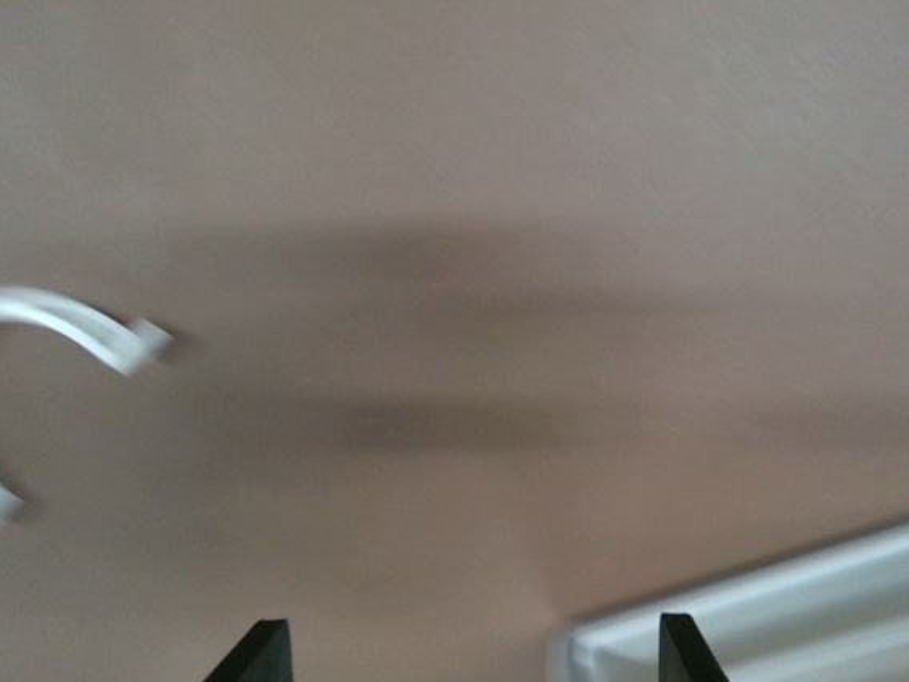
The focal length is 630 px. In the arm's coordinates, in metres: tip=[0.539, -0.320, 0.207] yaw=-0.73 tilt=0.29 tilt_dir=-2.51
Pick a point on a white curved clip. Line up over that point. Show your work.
White curved clip: at (121, 346)
Where the gripper would land: (522, 366)
Gap right in the image ≈ -0.230 m
Gap up in the image ≈ 0.017 m
Image right, in the arm's axes = (cos(yaw), sin(yaw)) = (cos(-0.73), sin(-0.73)) = (0.745, -0.667)
Image up, in the arm's axes = (-sin(yaw), cos(yaw)) = (0.667, 0.745)
Move = gap right × image right + gap up × image up = -0.230 × (0.745, -0.667) + 0.017 × (0.667, 0.745) = (-0.160, 0.166) m
Goal = tip + move = (0.539, -0.320) + (-0.160, 0.166) = (0.379, -0.154) m
Length of the move = √((-0.160)² + 0.166²) = 0.231 m
Lined up before moving (within 0.02 m)? 0.231 ≥ 0.02, so no
